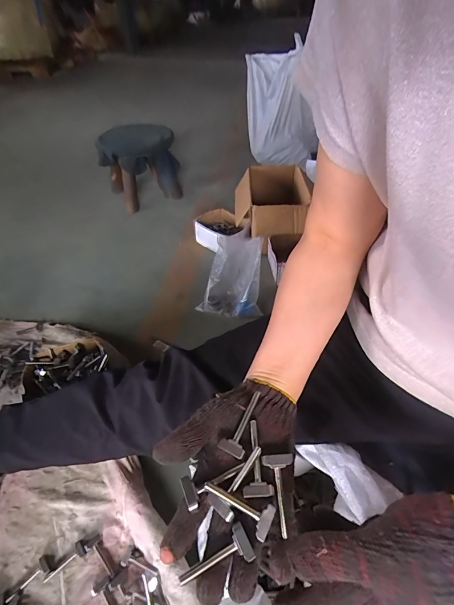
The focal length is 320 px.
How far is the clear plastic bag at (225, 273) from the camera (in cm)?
82.3
